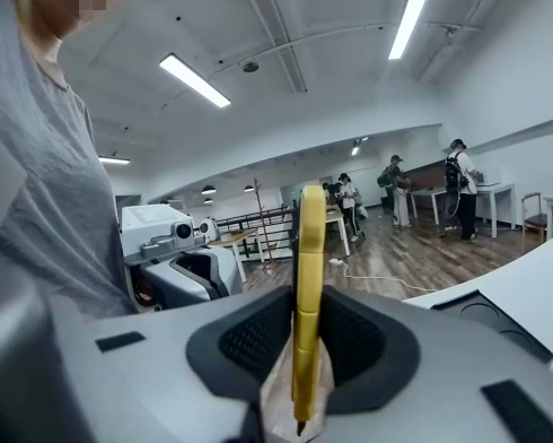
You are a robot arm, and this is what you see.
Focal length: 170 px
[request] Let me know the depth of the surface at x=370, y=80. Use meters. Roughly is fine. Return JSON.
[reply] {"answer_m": 2.3}
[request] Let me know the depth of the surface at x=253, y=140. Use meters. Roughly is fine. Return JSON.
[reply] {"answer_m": 3.4}
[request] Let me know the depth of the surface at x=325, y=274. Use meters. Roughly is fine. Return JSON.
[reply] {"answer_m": 2.4}
